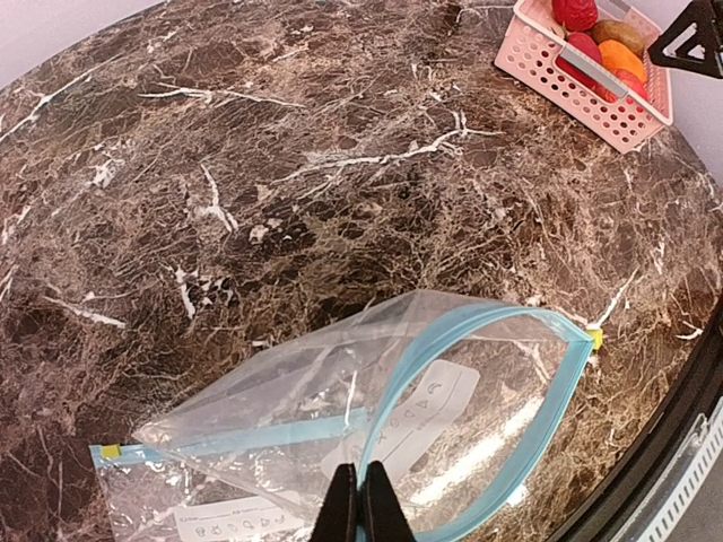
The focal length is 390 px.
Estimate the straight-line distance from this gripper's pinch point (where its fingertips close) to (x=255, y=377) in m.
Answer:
0.175

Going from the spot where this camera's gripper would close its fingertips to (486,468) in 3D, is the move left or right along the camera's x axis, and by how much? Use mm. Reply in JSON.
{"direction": "right", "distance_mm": 95}

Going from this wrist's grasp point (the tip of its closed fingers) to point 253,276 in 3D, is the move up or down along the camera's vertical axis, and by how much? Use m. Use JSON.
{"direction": "up", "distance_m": 0.051}

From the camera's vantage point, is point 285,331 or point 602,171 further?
point 602,171

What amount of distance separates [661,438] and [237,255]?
0.416 meters

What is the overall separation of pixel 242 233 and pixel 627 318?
0.350m

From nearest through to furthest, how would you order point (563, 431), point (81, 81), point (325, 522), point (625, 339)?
point (325, 522) → point (563, 431) → point (625, 339) → point (81, 81)

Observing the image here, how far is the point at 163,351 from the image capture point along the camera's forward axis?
247mm

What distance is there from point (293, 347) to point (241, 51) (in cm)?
30.5

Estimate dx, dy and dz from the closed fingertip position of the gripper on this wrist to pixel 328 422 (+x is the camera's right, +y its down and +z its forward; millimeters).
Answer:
(-19, 49, 159)

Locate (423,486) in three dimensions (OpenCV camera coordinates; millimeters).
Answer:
(50, 149, 240)

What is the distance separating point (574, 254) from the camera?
1.028 feet

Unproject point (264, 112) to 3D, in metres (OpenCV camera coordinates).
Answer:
(-0.078, -0.144, 0.323)

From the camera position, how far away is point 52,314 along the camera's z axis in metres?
0.243

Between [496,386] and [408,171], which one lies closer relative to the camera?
[496,386]

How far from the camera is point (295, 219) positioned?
292 mm

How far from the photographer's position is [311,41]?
0.363 m

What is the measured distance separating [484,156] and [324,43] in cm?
20.6

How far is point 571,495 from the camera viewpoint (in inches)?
9.52

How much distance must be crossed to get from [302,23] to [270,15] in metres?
0.042

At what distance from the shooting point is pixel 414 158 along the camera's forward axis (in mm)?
324

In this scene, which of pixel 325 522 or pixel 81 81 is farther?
pixel 81 81

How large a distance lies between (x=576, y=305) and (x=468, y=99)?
0.227 m

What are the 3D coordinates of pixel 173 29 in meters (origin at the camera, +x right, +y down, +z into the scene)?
(-0.206, -0.280, 0.354)

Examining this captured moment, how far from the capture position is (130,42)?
1.127 feet

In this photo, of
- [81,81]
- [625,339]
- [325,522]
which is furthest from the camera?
[81,81]

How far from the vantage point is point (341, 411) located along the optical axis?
25.5 cm
